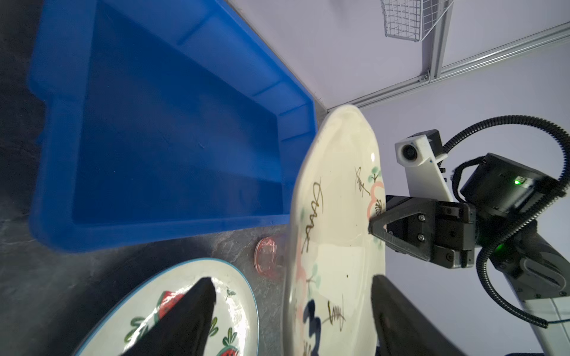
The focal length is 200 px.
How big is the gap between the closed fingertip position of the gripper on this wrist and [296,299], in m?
0.013

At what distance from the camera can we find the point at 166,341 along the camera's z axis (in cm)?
6.1

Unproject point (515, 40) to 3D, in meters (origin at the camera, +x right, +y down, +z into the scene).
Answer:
(0.692, -0.385, 0.610)

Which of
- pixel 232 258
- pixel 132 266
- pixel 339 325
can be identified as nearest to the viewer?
pixel 339 325

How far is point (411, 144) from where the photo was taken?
0.774 feet

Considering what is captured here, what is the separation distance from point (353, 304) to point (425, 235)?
125 millimetres

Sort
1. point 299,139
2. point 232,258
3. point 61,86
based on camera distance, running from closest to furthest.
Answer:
point 61,86, point 232,258, point 299,139

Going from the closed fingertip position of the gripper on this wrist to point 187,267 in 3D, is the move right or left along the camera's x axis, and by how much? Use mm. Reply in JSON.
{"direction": "left", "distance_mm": 107}

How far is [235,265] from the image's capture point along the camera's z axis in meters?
0.309

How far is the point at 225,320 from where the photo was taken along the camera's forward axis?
0.821 feet

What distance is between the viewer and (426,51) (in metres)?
0.647

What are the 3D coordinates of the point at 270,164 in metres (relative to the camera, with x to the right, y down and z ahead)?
(-0.038, -0.021, 0.424)

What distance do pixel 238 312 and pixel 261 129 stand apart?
0.983 ft

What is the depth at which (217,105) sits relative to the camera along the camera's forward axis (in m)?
0.322

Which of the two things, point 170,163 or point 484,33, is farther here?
point 484,33

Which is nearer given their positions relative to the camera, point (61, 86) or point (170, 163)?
point (61, 86)

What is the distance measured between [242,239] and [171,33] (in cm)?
28.6

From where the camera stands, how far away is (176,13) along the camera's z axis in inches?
9.06

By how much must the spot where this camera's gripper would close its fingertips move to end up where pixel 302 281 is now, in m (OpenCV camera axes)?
(0.007, -0.007, -0.005)

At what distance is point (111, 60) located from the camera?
204 mm

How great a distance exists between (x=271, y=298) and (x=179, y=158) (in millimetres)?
277

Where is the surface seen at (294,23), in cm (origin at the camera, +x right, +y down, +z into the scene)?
(1.3, -35.7, 50.6)

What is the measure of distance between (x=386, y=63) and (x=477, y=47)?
267mm

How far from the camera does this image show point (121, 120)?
8.06 inches

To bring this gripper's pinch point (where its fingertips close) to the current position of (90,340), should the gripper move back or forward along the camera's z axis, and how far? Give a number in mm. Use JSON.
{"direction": "forward", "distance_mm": 52}

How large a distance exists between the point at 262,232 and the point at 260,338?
0.157 meters

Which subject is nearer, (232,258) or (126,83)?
(126,83)
